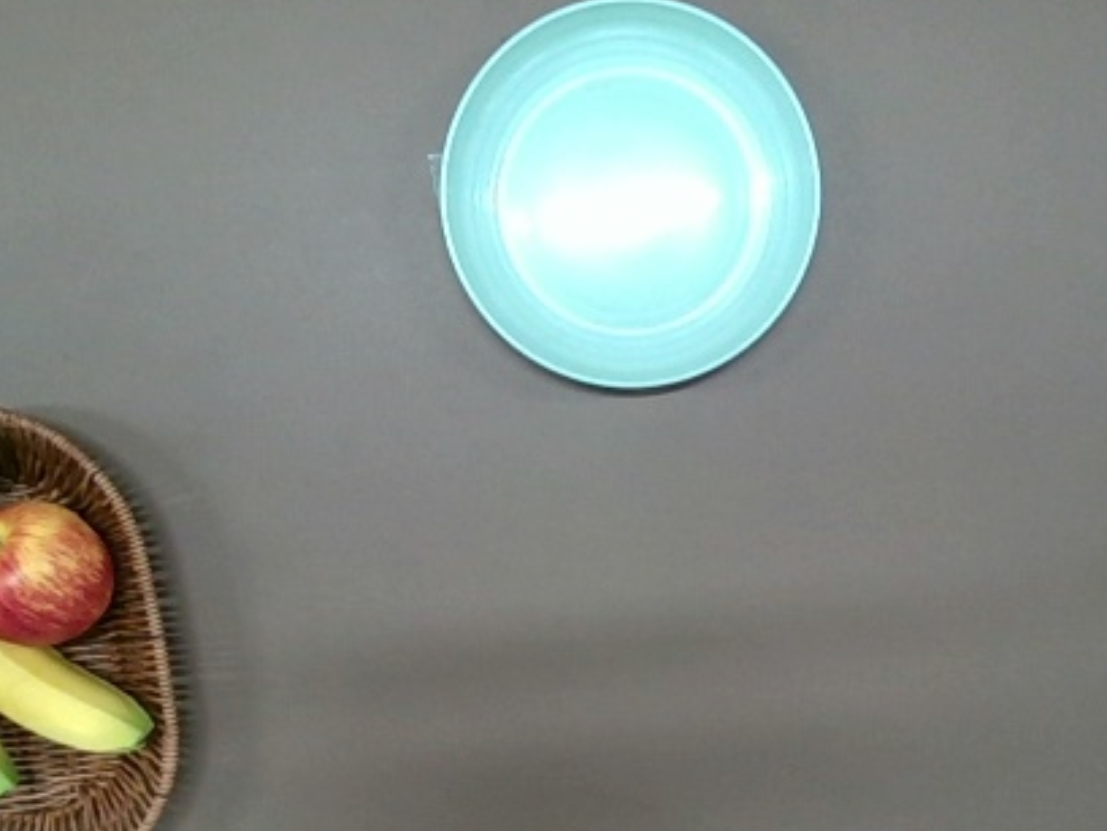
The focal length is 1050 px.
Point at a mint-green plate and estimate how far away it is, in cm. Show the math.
Location: (626, 177)
Edges: (439, 192), (818, 192)
Size in the image = 818 − 439 = 379 px
True size ≈ 19.7 cm
Distance from the camera = focal length × true size ÷ size in the image = 1050 × 19.7 ÷ 379 = 54.6 cm
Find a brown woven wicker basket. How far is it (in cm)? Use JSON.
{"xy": [85, 807], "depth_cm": 59.2}
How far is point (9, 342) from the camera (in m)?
0.570
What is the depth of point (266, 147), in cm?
55.9
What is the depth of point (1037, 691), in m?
0.602
